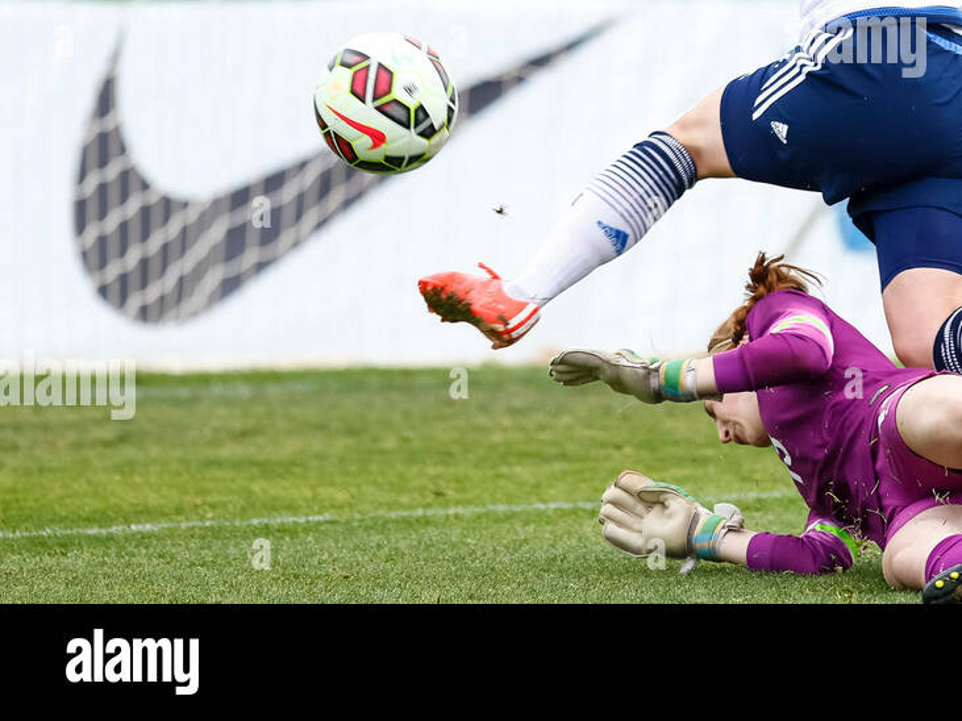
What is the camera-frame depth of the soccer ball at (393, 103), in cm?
829.7
